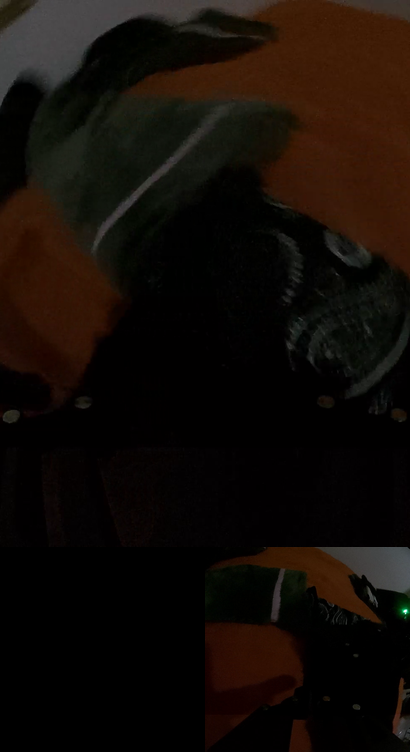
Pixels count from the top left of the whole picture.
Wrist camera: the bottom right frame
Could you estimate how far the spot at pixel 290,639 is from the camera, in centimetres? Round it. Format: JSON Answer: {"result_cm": 15}
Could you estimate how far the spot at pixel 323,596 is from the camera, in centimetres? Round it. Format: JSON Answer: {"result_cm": 22}
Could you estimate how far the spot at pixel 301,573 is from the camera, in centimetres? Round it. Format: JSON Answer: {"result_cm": 21}
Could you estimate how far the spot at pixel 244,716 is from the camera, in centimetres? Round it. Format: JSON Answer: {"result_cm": 9}
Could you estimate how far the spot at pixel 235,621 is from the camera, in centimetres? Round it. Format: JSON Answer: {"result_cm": 12}
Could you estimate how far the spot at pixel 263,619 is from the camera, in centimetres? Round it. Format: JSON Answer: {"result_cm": 14}
